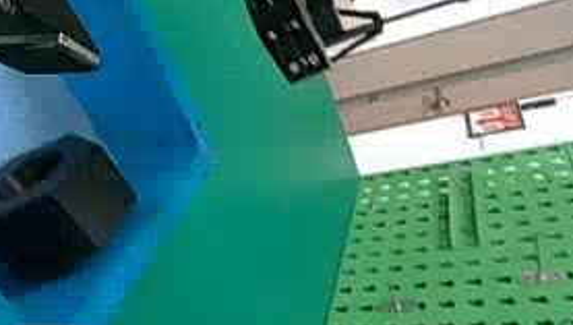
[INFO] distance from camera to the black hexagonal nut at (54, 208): 26cm.
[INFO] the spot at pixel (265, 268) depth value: 65cm.
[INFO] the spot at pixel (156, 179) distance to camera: 37cm.
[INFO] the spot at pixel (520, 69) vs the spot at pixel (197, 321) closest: The spot at pixel (197, 321).
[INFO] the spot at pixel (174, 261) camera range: 47cm.
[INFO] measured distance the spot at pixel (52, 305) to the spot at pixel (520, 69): 183cm.
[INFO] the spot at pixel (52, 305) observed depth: 26cm.
